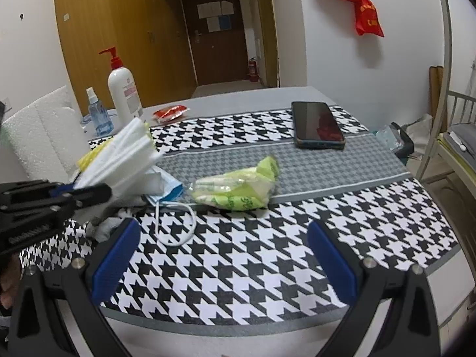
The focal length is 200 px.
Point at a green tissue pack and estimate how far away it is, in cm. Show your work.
Position in the image: (238, 186)
Edge pixels: (199, 204), (277, 178)
Size in pixels = sqrt((277 - 199)^2 + (204 - 178)^2) = 82 px
Real size ≈ 7.9 cm
Distance = focal length * real size / size in pixels = 200 * 7.9 / 82 = 19.3 cm
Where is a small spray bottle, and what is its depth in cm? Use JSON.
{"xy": [95, 112], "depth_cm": 41.9}
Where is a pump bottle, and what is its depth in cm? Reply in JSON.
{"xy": [123, 91], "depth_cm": 36.7}
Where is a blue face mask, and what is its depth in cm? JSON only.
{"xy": [164, 186], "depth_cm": 22.2}
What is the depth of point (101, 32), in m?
1.062
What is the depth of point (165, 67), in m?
2.130
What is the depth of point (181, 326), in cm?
10.9
